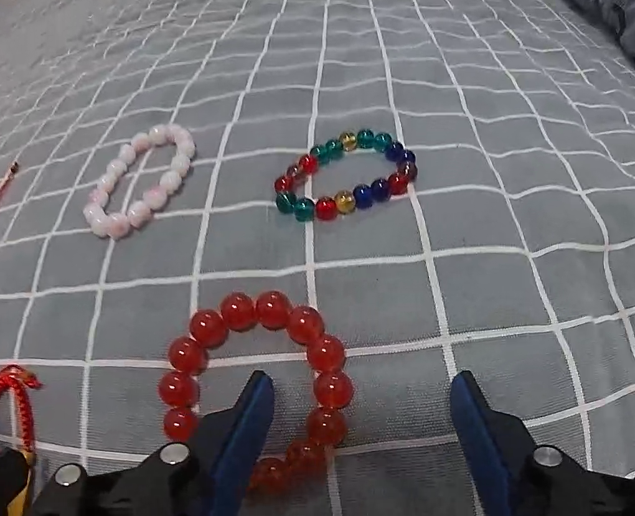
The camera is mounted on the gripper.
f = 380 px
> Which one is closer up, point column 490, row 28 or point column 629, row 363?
Point column 629, row 363
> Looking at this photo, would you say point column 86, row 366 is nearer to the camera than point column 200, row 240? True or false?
True
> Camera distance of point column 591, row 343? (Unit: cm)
12.8 centimetres
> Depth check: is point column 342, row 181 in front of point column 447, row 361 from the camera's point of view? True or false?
False
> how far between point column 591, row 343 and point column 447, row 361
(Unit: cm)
6.7 centimetres
